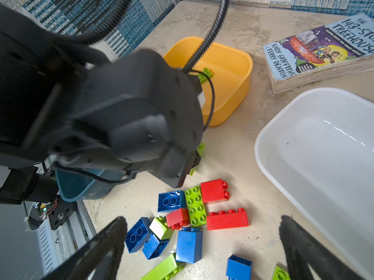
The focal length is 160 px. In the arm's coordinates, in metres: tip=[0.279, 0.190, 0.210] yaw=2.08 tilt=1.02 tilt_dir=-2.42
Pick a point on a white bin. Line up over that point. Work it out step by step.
White bin: at (333, 157)
Going straight down, the gripper lands at: (242, 233)
Gap right in the image: about 0.158 m
Gap up in the image: about 0.102 m
Image right, in the arm's axes = (cos(yaw), sin(yaw)) = (cos(2.08), sin(2.08)) = (-0.487, 0.873)
Image up, in the arm's axes = (-sin(yaw), cos(yaw)) = (-0.873, -0.487)
Move = gap right * image right + gap up * image up = 0.158 * (-0.487, 0.873) + 0.102 * (-0.873, -0.487) = (-0.166, 0.088) m
Goal = tip + move = (0.279, 0.190) + (-0.166, 0.088) = (0.113, 0.278) m
Length of the move = sqrt((-0.166)^2 + 0.088^2) = 0.188 m
Lined up before moving (within 0.02 m)? 0.188 >= 0.02, so no
